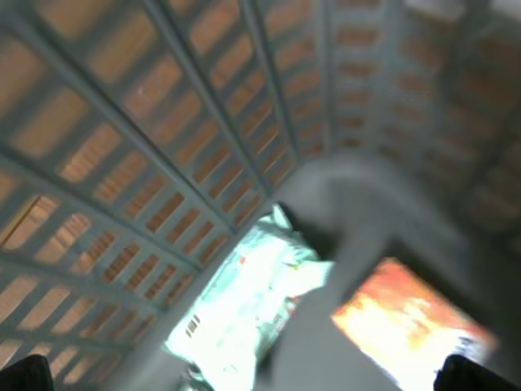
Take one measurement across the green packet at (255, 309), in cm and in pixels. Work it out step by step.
Actual size ≈ 10.9 cm
Endpoints: (205, 380), (304, 243)
Size in the image = √((304 − 205)² + (380 − 243)²) = 169 px
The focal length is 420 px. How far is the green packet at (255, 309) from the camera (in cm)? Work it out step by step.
Depth = focal length × actual size ÷ size in the image = 420 × 10.9 ÷ 169 = 27.1 cm
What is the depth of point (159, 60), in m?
0.161
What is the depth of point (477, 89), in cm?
19.6
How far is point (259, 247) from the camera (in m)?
0.274
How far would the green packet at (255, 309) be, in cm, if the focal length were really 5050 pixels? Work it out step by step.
Depth = focal length × actual size ÷ size in the image = 5050 × 10.9 ÷ 169 = 325.7 cm
